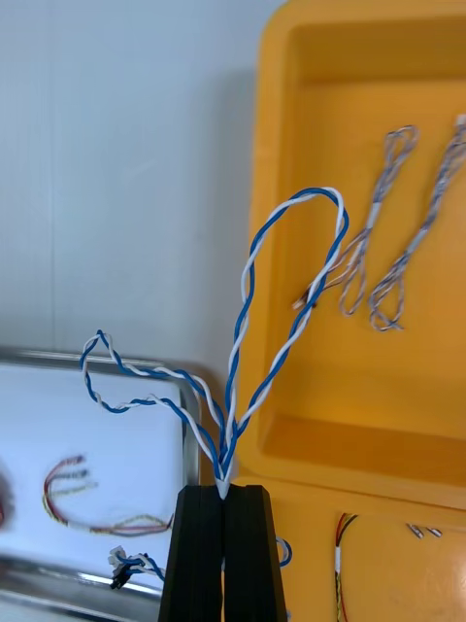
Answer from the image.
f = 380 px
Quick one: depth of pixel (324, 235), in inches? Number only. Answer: 11.8
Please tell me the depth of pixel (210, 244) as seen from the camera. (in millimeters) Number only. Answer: 322
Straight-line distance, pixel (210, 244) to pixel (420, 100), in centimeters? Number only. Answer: 18.8
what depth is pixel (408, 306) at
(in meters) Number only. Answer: 0.294
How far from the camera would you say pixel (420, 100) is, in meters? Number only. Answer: 0.275
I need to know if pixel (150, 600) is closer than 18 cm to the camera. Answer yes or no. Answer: no
